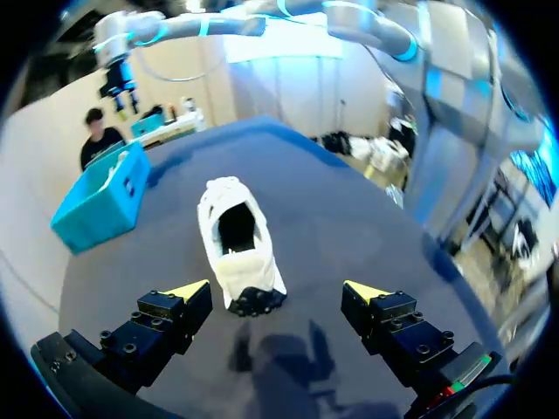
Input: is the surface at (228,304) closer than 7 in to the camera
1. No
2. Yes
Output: 1. No
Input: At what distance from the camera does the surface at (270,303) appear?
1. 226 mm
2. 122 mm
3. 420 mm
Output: 1. 226 mm
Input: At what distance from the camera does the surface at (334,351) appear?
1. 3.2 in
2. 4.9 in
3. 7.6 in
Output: 3. 7.6 in
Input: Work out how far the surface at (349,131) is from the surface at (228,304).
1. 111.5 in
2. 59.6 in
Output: 1. 111.5 in
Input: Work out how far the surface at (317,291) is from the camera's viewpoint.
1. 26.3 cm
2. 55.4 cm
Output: 1. 26.3 cm
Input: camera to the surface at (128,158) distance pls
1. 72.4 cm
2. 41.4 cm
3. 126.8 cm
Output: 2. 41.4 cm
